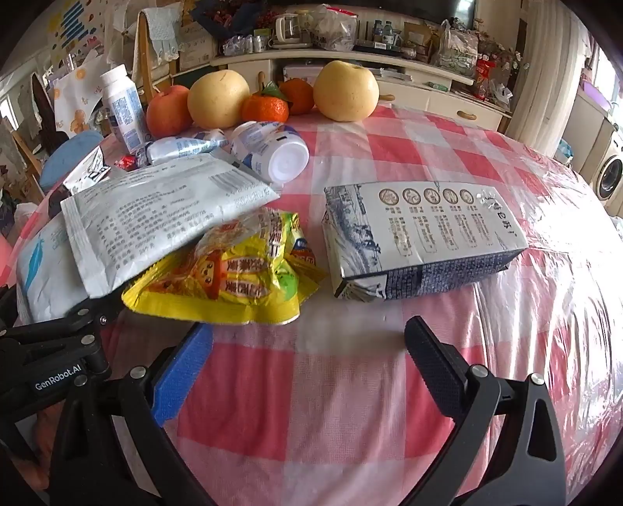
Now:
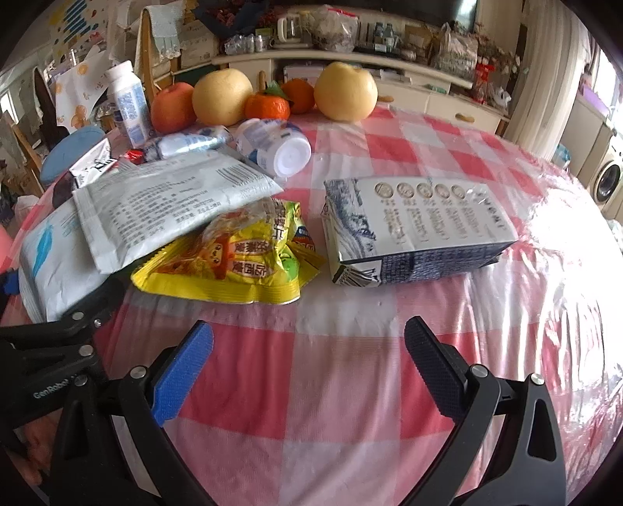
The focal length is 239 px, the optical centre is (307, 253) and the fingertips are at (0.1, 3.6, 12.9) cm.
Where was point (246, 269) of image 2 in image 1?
[240, 289]
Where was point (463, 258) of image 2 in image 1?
[473, 269]
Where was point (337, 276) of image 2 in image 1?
[339, 291]
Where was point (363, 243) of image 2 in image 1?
[367, 256]
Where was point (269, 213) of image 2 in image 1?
[264, 227]
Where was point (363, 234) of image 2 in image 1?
[367, 246]
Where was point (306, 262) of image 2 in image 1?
[305, 277]
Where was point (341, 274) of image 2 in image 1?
[344, 289]
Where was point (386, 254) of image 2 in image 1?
[392, 268]
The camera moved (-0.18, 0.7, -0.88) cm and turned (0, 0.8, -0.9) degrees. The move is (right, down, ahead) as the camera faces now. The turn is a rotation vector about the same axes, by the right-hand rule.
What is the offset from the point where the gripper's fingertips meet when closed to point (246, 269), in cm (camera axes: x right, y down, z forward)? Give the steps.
In image 1: (240, 289)
Lens distortion: small
Corrected for the turn = (240, 289) rotated by (0, -0.8, 0.9) degrees = (236, 288)
Parallax in y = 288 - 269 = 19 px
Pixels from centre = 288 - 253 = 35 px
Depth = (focal length * move down - pixels from centre * move ahead) / parallax = (239 * 0.7 - 35 * (-0.88)) / 19 = (167.3 - (-30.8)) / 19 = 198.1 / 19 = 10.4 cm
Right of the camera = (x - centre x) * depth / focal length = (246 - 307) * 10.4 / 239 = -2.7 cm
Down from the camera = (y - centre y) * depth / focal length = (269 - 253) * 10.4 / 239 = 0.7 cm
Offset = (right, down, depth) - fingertips = (-2.7, 0.7, 10.4) - (0.1, 3.6, 12.9) = (-2.8, -2.9, -2.5) cm
If I closed now, would that point be between the fingertips? no
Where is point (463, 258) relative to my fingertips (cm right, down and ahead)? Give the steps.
In image 1: (473, 269)
Lens distortion: too large to triangulate
Estimated depth ~ 11.6 cm
Right of the camera ~ 8.9 cm
Down from the camera ~ 0.3 cm
Offset = (right, down, depth) - fingertips = (8.9, 0.3, 11.6) - (0.1, 3.6, 12.9) = (8.8, -3.3, -1.3) cm
If I closed now, would that point be between the fingertips? no
